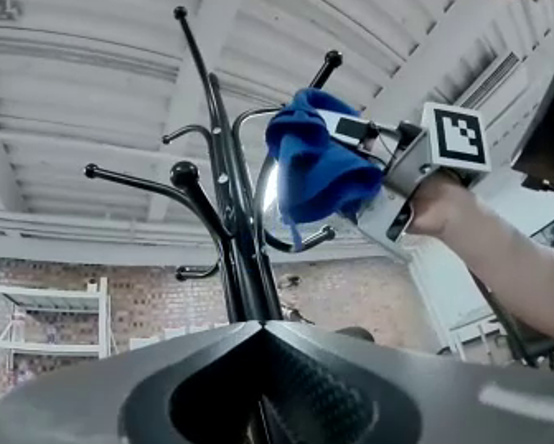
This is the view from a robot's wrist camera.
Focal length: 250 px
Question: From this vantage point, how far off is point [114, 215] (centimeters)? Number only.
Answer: 267.2

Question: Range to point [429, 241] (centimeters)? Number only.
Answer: 454.0

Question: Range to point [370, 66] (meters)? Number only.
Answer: 1.858

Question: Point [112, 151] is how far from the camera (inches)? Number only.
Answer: 74.3

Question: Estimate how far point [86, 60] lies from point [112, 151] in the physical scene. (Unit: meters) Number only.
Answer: 0.849

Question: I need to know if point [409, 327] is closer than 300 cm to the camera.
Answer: no

